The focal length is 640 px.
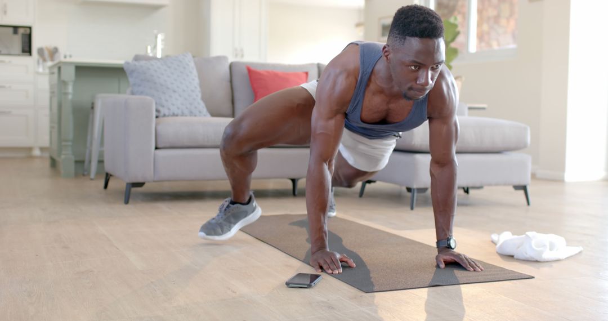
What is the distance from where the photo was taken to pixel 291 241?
8.00ft

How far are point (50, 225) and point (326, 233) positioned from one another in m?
1.40

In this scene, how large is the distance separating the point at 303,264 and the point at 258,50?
6202 mm

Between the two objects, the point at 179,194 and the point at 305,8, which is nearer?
the point at 179,194

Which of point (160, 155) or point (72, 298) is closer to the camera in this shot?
point (72, 298)

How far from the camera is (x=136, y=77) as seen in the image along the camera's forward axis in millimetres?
3881

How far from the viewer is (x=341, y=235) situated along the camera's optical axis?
2.59m

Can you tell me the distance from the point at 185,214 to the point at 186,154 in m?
0.50

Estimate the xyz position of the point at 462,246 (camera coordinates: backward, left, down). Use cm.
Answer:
(-246, -61, 33)

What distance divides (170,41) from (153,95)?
15.2 ft

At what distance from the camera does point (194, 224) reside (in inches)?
112

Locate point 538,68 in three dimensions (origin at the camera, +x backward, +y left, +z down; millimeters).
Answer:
(-5770, -2109, -828)

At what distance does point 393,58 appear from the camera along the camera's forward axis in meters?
1.77

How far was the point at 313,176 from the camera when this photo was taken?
1908mm

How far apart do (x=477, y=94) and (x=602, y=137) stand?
4.38ft

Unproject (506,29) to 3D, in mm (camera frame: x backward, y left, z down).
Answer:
(-6230, -1972, -1277)

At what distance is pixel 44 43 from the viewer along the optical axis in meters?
7.59

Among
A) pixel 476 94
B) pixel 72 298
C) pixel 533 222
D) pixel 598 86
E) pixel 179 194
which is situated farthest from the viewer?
pixel 476 94

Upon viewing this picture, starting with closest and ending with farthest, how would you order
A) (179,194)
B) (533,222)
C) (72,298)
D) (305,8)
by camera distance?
(72,298) → (533,222) → (179,194) → (305,8)

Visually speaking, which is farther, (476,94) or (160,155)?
(476,94)

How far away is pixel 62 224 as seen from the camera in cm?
279

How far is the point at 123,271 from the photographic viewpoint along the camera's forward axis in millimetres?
1941

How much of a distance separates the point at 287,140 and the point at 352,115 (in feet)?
1.53
